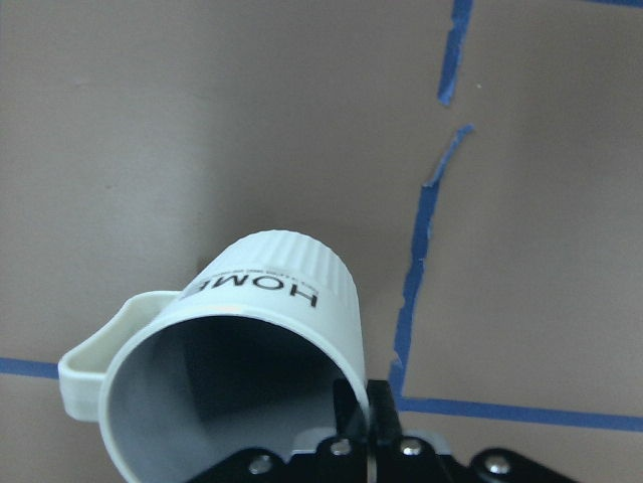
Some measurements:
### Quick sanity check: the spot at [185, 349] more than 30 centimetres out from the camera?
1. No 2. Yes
1.

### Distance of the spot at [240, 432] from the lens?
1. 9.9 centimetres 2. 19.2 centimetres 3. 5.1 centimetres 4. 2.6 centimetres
2.

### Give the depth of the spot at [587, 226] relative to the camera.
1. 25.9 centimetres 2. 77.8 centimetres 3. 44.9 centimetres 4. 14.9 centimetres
1.

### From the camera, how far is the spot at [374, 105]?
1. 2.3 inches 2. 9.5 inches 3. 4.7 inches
2.

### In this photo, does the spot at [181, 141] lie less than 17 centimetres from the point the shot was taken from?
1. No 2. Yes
1.

